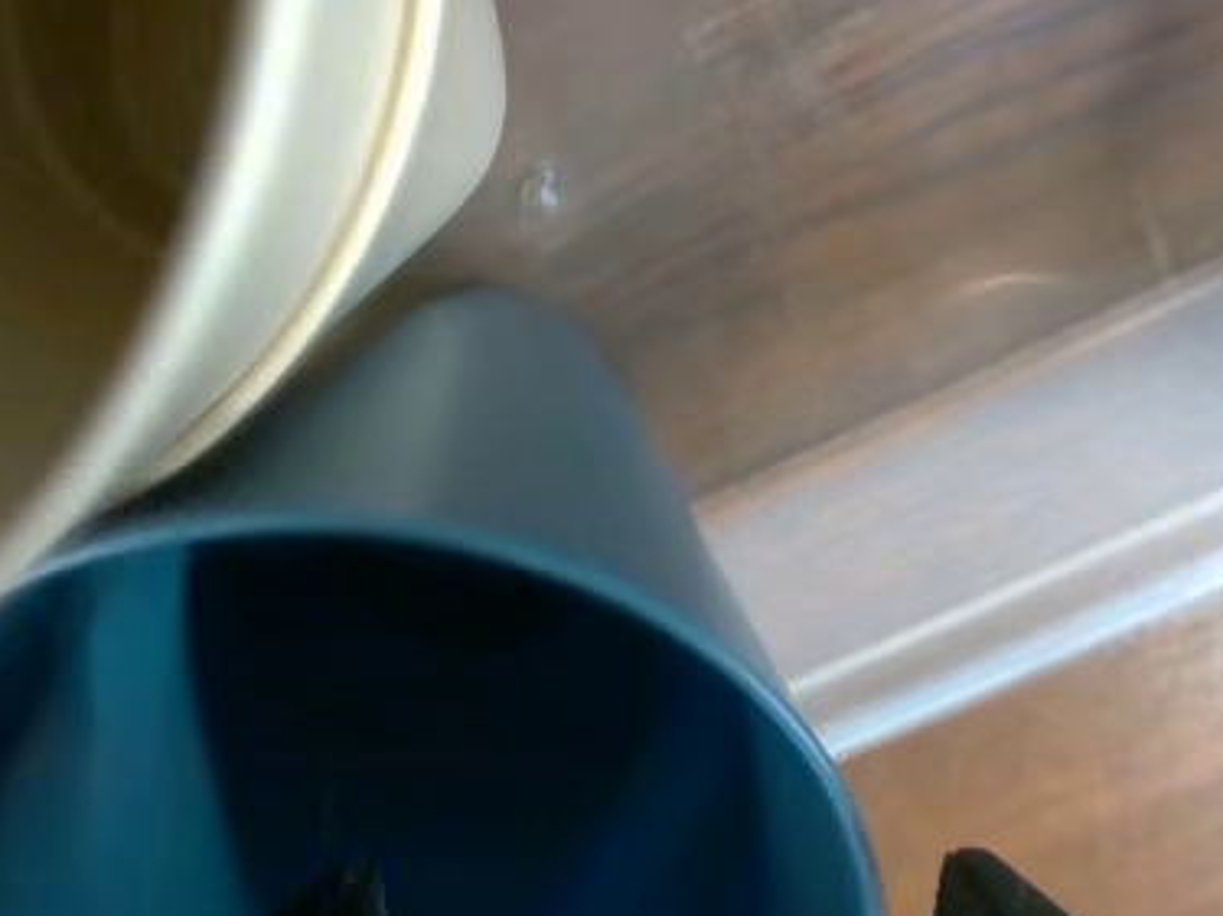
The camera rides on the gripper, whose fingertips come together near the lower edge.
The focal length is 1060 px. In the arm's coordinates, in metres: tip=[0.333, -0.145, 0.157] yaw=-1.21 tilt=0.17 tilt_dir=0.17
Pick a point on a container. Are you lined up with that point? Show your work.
Container: pixel (37, 171)
Going straight down, the gripper lands at: (649, 480)
Error right in the picture ≈ -0.090 m
Error up in the picture ≈ 0.066 m
Picture right, in the arm's axes = (cos(yaw), sin(yaw)) = (cos(-1.21), sin(-1.21)) = (0.353, -0.936)
Picture up, in the arm's axes = (-sin(yaw), cos(yaw)) = (0.936, 0.353)
Move = error right * picture right + error up * picture up = -0.090 * (0.353, -0.936) + 0.066 * (0.936, 0.353) = (0.030, 0.108) m
Goal = tip + move = (0.333, -0.145) + (0.030, 0.108) = (0.363, -0.037) m
Distance to move = sqrt(0.030^2 + 0.108^2) = 0.112 m
Lined up (within 0.02 m)? 0.112 >= 0.02, so no
